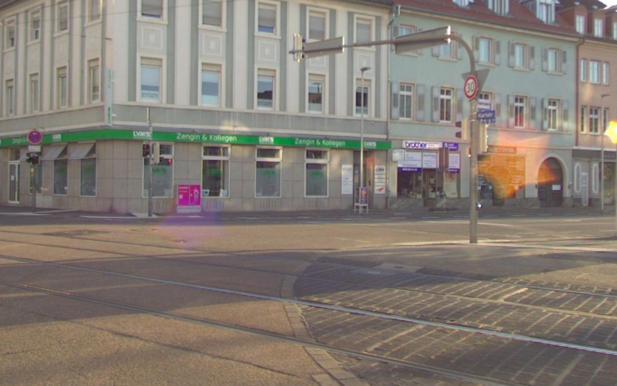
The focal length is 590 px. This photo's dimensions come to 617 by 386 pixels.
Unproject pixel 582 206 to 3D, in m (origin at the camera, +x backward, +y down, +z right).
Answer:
(-40.19, 0.84, 18.19)

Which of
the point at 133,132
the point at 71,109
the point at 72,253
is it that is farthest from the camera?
the point at 71,109

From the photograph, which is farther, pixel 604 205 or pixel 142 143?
pixel 604 205

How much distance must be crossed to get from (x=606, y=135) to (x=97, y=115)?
33.9 metres

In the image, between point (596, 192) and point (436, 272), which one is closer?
point (436, 272)

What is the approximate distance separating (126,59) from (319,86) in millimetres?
10213

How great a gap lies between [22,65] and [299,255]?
26.5m

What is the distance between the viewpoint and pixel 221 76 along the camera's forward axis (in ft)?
93.0

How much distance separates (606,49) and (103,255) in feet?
134

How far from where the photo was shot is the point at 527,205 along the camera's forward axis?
125 feet

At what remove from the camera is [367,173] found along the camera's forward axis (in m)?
33.0

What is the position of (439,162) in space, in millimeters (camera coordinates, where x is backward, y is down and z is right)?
(-34766, -1724, 7631)

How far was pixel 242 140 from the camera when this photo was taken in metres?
28.3

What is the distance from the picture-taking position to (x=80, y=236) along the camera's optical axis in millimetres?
14816

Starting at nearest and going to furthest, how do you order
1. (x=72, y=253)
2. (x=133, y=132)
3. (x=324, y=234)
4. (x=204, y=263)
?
(x=204, y=263) → (x=72, y=253) → (x=324, y=234) → (x=133, y=132)

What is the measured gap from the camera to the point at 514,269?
9.98 meters

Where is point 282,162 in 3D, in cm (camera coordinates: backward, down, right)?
(-2989, -152, -135)

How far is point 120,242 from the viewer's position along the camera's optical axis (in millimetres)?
13388

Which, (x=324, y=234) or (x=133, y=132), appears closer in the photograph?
(x=324, y=234)

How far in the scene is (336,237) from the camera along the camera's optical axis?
1611 centimetres

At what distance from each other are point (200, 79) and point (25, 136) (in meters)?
10.1

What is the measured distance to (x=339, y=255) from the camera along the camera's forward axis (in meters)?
11.5

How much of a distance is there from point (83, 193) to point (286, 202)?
32.7ft
